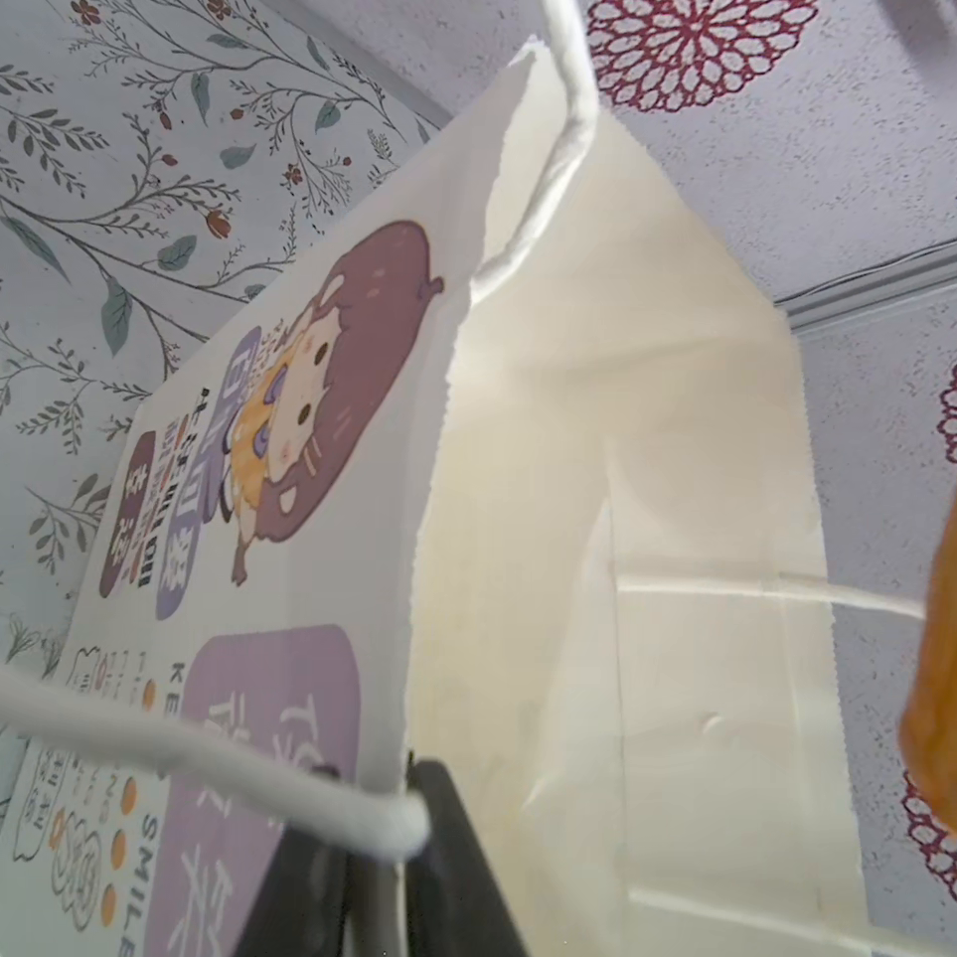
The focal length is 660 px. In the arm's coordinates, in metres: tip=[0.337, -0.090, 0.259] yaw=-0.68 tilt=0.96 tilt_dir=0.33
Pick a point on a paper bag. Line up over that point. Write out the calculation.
Paper bag: at (402, 472)
Spot straight below the gripper: (377, 804)
Gap right in the picture ≈ 0.007 m
Gap up in the picture ≈ 0.047 m
Picture right, in the arm's axes = (cos(yaw), sin(yaw)) = (cos(-0.68), sin(-0.68)) = (0.778, -0.629)
Picture up, in the arm's axes = (-sin(yaw), cos(yaw)) = (0.629, 0.778)
Move = gap right × picture right + gap up × picture up = 0.007 × (0.778, -0.629) + 0.047 × (0.629, 0.778) = (0.035, 0.032) m
Goal = tip + move = (0.337, -0.090) + (0.035, 0.032) = (0.372, -0.058) m
Length of the move = √(0.035² + 0.032²) = 0.047 m
Lined up before the move (within 0.02 m)? 0.047 ≥ 0.02, so no
